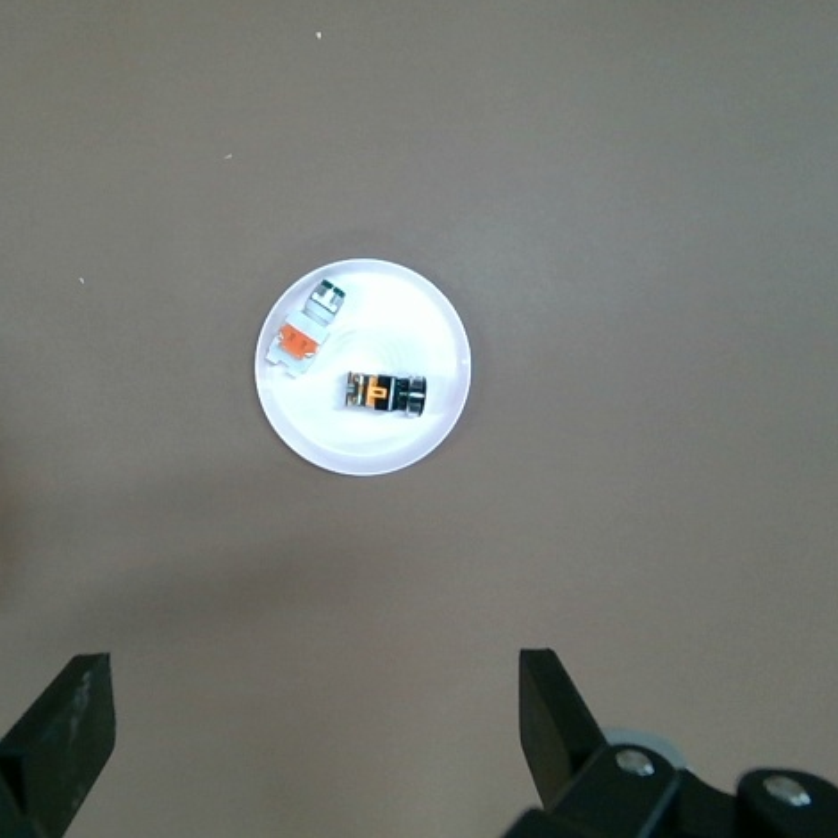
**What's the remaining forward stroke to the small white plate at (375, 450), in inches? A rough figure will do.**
approximately 17 inches

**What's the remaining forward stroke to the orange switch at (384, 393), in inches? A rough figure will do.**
approximately 17 inches

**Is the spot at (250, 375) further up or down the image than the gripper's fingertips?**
up

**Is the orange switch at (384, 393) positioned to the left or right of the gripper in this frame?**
right

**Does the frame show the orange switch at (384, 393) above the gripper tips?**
yes

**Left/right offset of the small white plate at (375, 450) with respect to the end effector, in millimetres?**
right: 28 millimetres

